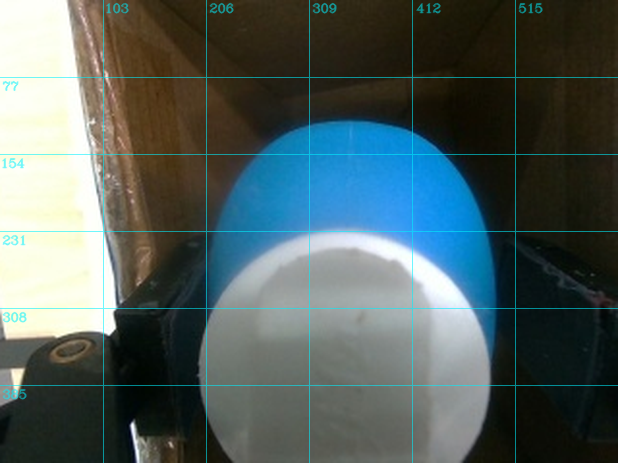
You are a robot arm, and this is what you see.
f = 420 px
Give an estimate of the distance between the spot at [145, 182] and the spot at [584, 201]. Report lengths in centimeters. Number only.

9.5

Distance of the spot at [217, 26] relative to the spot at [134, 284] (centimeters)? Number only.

8.1

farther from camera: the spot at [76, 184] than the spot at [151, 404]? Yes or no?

Yes.

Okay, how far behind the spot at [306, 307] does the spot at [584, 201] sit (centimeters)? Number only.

3.0

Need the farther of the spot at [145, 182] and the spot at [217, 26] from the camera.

spot at [217, 26]

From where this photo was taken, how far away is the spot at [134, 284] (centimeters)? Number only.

7.5

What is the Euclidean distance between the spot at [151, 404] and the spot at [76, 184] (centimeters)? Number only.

25.2

